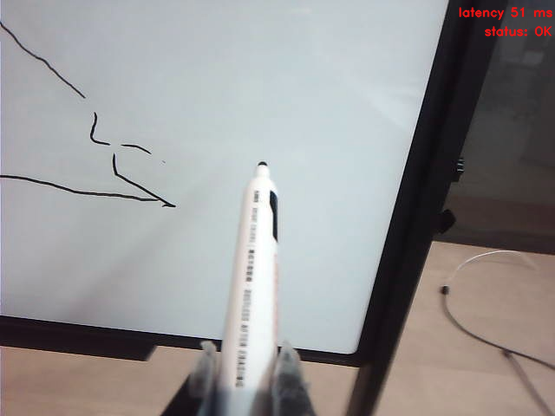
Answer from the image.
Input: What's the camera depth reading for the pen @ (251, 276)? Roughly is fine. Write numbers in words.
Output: One hundred eighteen millimetres
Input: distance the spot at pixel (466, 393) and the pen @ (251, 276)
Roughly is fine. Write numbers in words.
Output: One thousand three hundred twelve millimetres
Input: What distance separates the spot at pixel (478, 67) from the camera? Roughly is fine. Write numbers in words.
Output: Two hundred eighty-three millimetres
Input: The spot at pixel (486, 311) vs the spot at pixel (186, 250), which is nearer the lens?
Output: The spot at pixel (186, 250)
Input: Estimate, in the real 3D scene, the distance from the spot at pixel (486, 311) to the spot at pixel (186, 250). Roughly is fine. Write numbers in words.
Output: One thousand six hundred thirty-one millimetres
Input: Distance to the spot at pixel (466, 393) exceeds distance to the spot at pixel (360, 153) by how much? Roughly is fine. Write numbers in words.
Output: Eight hundred forty-seven millimetres
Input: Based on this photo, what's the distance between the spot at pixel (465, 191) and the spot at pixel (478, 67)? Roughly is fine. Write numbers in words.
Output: Two thousand one millimetres
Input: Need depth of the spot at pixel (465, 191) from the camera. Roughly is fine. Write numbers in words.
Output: Two thousand one hundred four millimetres
